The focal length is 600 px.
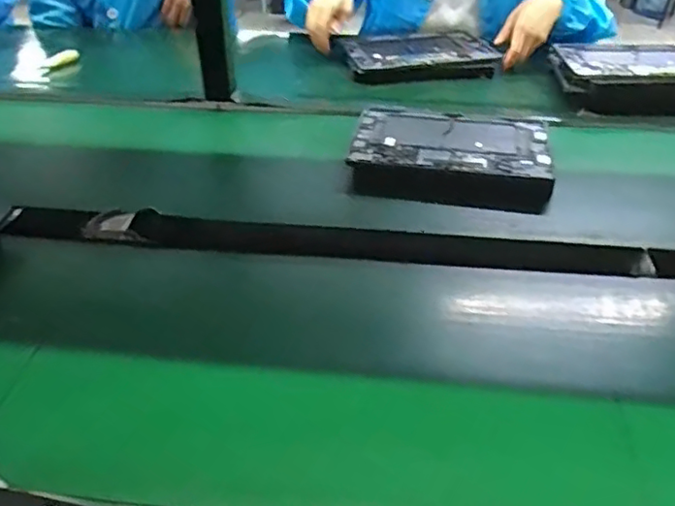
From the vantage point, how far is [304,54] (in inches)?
49.26

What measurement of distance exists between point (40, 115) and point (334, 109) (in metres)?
0.509

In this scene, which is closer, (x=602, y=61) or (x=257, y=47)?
(x=602, y=61)

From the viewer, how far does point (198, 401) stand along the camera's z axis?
503 mm

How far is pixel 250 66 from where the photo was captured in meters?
1.403

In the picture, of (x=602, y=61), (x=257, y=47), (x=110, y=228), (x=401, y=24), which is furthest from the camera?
(x=257, y=47)

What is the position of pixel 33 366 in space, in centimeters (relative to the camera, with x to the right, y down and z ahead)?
(-25.7, 9.6, 50.4)

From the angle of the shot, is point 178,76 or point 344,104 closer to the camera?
point 344,104

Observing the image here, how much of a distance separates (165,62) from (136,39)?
0.258 ft

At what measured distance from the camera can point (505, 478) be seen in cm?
46.4

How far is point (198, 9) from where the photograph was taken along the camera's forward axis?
892mm

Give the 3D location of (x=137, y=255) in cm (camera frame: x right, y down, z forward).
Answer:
(-22.3, 0.3, 66.4)

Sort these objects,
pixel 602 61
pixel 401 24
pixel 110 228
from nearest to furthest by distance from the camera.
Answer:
1. pixel 110 228
2. pixel 602 61
3. pixel 401 24

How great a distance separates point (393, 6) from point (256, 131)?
1.459 feet

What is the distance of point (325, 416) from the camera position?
48.2 cm

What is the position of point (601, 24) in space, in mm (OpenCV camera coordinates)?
(485, -420, 1106)

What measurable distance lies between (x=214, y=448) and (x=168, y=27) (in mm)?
1127

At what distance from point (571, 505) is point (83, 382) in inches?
15.75

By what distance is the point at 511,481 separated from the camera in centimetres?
46.3

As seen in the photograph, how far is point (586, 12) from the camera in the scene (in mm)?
1093

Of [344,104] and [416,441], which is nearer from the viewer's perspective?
[416,441]

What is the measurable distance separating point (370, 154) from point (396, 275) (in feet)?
0.537

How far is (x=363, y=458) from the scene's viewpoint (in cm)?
46.1
